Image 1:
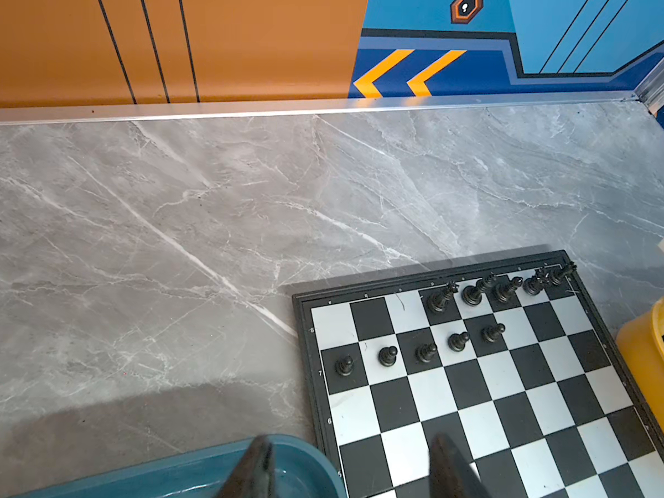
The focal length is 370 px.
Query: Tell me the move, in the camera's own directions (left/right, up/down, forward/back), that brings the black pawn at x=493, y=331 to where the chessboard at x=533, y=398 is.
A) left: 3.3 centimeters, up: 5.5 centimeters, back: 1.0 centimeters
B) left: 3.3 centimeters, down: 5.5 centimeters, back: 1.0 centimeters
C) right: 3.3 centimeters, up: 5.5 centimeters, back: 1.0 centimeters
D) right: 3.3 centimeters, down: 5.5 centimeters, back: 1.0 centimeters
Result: D) right: 3.3 centimeters, down: 5.5 centimeters, back: 1.0 centimeters
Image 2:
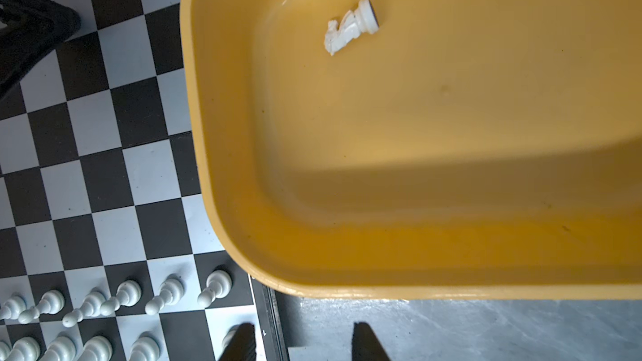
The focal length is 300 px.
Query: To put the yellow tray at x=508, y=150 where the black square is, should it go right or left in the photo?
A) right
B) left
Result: B) left
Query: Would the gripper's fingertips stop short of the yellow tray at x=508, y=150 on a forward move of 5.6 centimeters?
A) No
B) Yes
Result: B) Yes
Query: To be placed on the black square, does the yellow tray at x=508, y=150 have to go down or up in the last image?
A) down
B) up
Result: A) down
